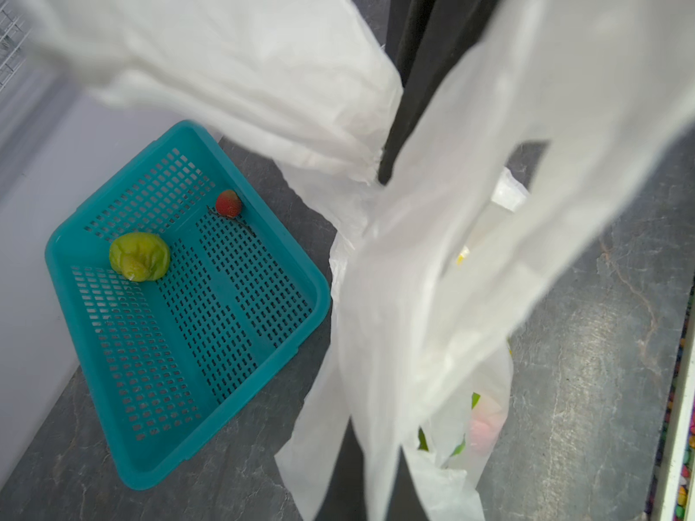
Straight-line distance, the point at (561, 482) to the basket seen at (75, 333)? Use a full sentence. Taking depth into account, the point at (561, 482) and the basket seen at (75, 333) are 55 cm apart.
distance from camera to the strawberry seen at (229, 203)? Use a full sentence. The depth at the strawberry seen at (229, 203) is 46 cm.
The basket seen at (75, 333) — depth? Use a full sentence. Measured from the camera, the basket seen at (75, 333) is 36 cm away.
